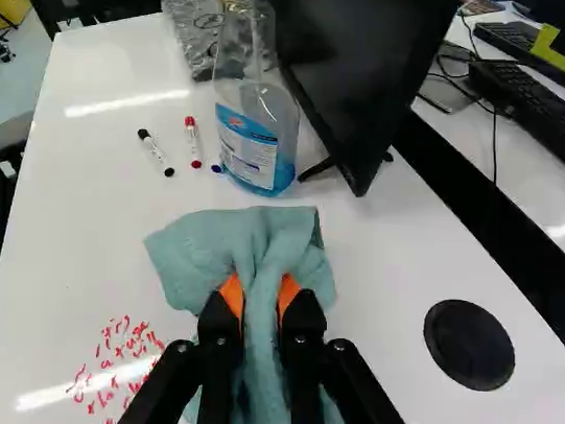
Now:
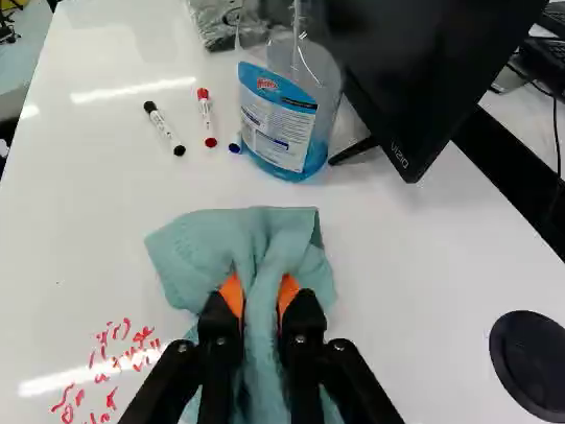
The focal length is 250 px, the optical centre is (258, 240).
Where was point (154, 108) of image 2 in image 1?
[147, 134]
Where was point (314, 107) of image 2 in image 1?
[275, 139]
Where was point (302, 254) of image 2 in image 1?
moved
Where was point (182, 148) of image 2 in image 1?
[171, 170]
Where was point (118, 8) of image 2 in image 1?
[112, 40]
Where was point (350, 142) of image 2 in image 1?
[314, 161]
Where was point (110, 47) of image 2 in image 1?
[106, 78]
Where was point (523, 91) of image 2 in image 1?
[470, 110]
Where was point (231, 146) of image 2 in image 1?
[213, 167]
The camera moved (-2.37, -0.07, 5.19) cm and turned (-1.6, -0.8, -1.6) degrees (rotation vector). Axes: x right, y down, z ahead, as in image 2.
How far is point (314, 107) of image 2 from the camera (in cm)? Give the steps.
Same point in image 1: (275, 139)
Lens distortion: small
With the camera's turn undone = (275, 139) rotated by (1.6, 0.8, 1.6) degrees = (282, 131)
Parallax in x = 282 − 314 = -32 px
Pixels from centre = 282 − 258 = 24 px
Depth = (focal length × move right − pixels from centre × move ahead) / parallax = (250 × (-2.37) − 24 × 5.19) / (-32) = (-592.5 − 124.56) / (-32) = -717.06 / (-32) = 22.4 cm
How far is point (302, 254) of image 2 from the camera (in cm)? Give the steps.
Same point in image 1: it moved, so can't triangulate
Estimated depth ≈ 16.2 cm
